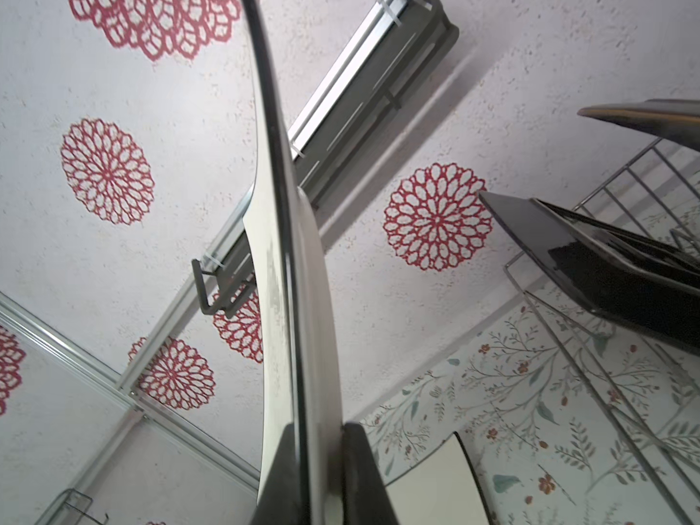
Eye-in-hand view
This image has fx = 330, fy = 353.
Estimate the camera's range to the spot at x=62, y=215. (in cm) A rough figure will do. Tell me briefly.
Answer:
It's about 56 cm away.
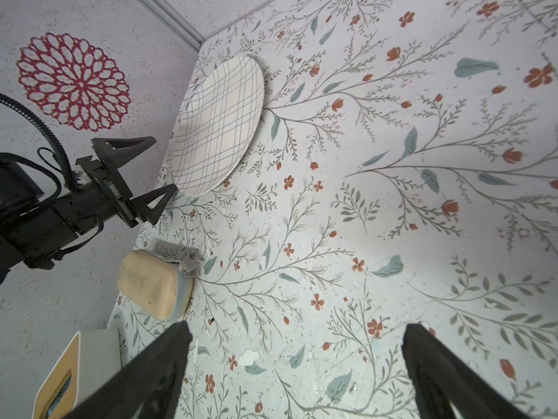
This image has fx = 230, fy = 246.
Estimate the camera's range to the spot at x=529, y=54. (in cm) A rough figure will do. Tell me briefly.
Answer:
It's about 16 cm away.
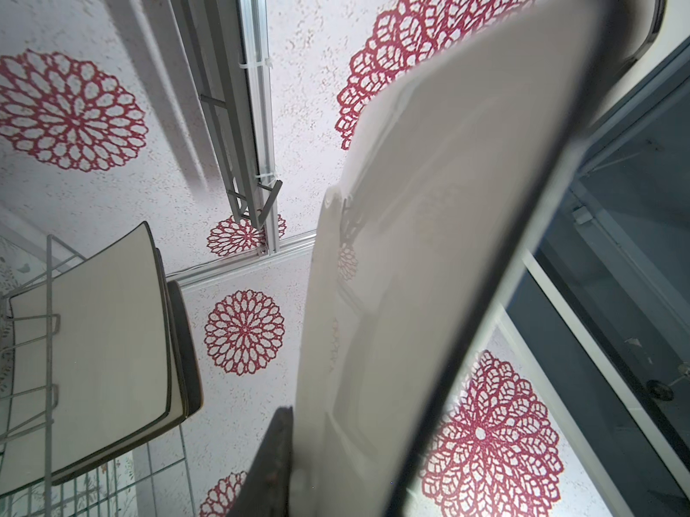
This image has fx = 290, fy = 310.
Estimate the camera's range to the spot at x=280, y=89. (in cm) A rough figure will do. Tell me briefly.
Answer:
It's about 44 cm away.
